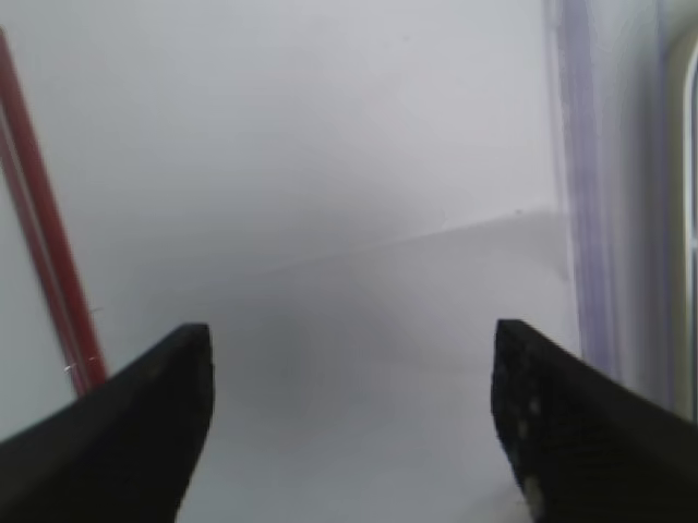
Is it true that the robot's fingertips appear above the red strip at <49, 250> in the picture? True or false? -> False.
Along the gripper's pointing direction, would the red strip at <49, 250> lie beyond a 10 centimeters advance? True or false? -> False.
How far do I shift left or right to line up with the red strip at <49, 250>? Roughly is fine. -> Left 9 centimeters.
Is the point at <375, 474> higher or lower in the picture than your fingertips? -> Lower.
